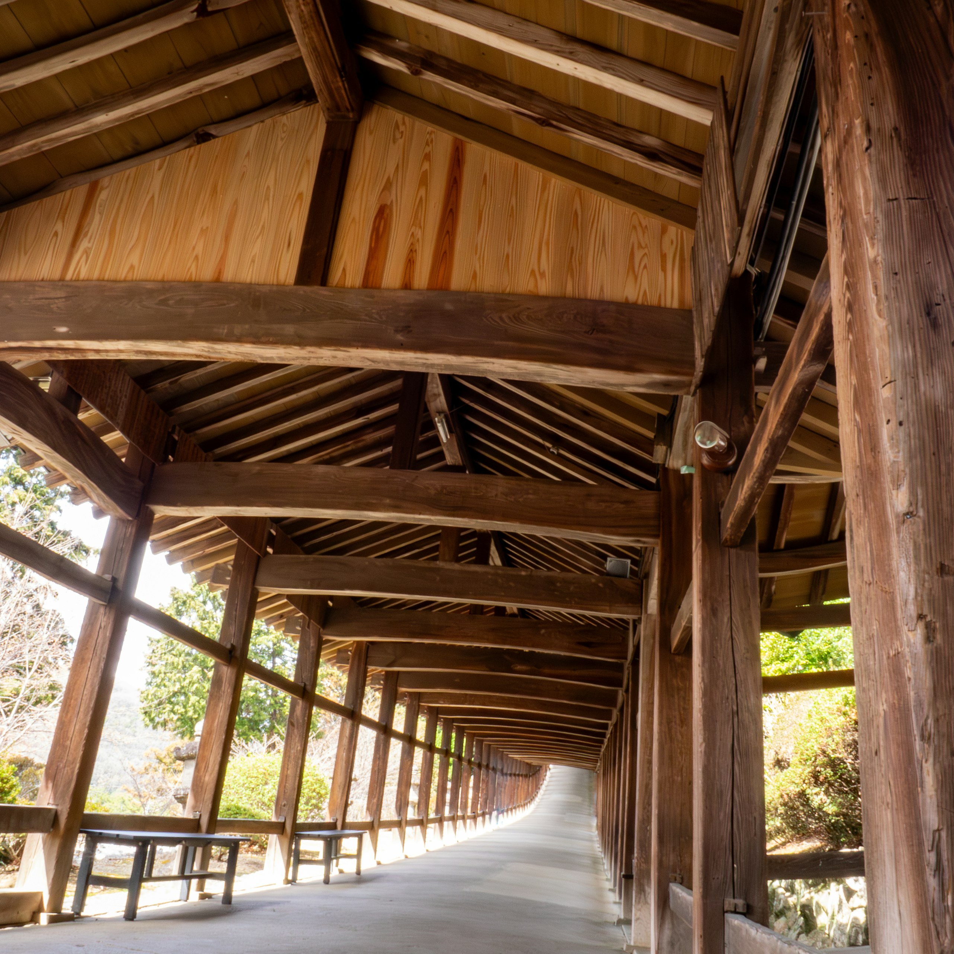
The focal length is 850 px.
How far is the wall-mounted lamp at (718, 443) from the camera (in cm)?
325.6
